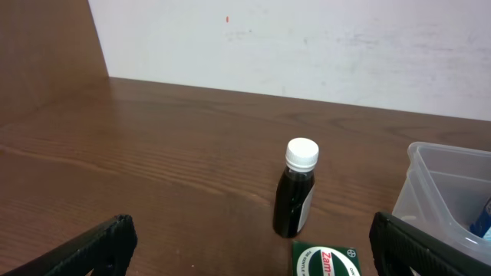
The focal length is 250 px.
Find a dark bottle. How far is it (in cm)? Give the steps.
Position in the image: (297, 180)
Edge pixels: (278, 184), (312, 191)
Apparent span = √((312 - 278)² + (191 - 184)²) = 35 px
True span ≈ 3.4 cm
Depth = focal length × true span / apparent span = 250 × 3.4 / 35 = 24.3 cm
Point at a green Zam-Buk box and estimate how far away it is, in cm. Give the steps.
Position in the image: (319, 261)
Edge pixels: (292, 258), (357, 258)
Apparent span = 357 - 292 = 65 px
True span ≈ 6.1 cm
Depth = focal length × true span / apparent span = 250 × 6.1 / 65 = 23.5 cm
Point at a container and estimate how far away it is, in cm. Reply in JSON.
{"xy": [450, 176], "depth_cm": 26.7}
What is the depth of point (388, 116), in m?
0.54
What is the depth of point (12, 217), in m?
0.29
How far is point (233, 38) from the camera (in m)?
0.57
